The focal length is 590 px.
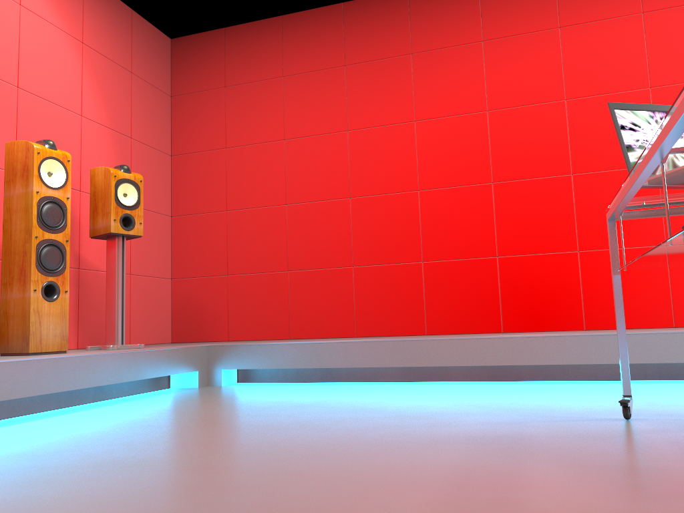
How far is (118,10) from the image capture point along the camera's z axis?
429 cm

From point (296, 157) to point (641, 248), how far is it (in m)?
2.43

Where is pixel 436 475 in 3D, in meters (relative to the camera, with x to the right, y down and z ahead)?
(0.21, 0.48, 1.29)

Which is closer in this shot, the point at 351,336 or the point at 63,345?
the point at 63,345

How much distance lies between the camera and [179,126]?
15.7 ft

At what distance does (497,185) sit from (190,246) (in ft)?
7.76

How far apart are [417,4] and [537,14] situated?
0.84 meters

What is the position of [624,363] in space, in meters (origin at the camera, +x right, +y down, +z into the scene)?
(0.92, 0.35, 1.92)

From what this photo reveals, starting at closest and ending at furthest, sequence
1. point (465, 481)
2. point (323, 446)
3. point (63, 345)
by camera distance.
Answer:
point (465, 481)
point (323, 446)
point (63, 345)

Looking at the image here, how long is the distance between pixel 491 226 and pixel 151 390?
93.1 inches

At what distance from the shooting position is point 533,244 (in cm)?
385

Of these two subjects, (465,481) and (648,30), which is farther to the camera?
(648,30)

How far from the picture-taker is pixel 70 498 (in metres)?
1.21

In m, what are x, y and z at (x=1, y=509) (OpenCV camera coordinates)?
(-0.66, 0.49, 1.15)

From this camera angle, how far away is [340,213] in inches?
169

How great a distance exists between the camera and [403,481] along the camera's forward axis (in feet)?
4.11

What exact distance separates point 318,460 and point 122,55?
376 centimetres

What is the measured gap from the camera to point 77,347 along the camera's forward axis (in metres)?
3.67

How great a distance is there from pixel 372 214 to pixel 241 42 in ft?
5.87

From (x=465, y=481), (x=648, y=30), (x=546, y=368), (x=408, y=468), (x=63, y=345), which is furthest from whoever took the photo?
(x=648, y=30)

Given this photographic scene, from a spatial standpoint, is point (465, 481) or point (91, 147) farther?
point (91, 147)

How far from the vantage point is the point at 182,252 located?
4.67 meters

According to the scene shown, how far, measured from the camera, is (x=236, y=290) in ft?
14.7
